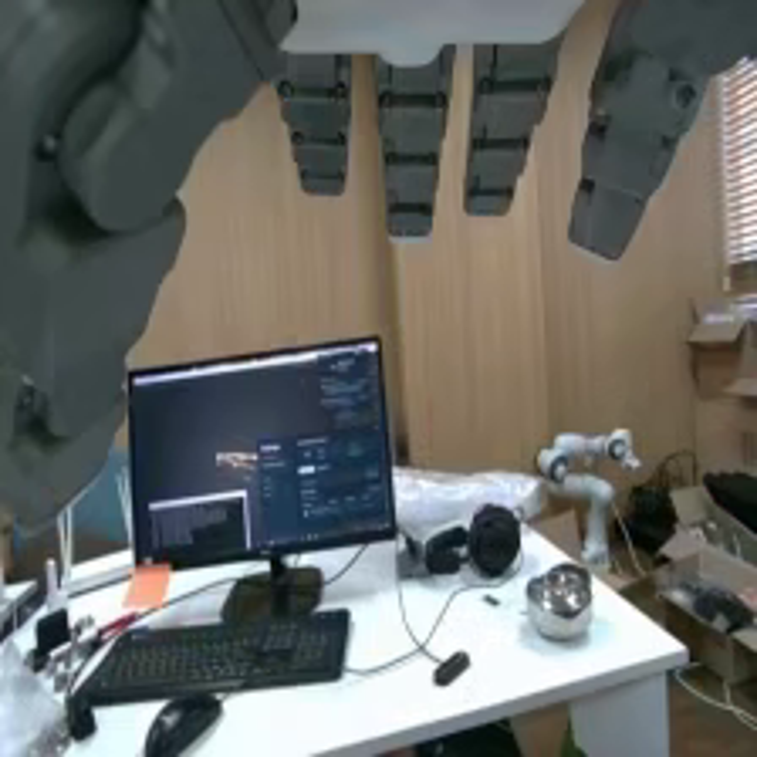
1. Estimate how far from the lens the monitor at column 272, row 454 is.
Roughly 988 millimeters.
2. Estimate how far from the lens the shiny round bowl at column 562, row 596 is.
Roughly 789 millimeters.
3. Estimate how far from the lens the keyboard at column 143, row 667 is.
Roughly 805 millimeters.
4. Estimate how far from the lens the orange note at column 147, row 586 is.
Roughly 938 millimeters.
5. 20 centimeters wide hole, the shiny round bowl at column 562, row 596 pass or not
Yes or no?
yes
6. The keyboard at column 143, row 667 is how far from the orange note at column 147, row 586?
Around 159 millimeters, point to point.
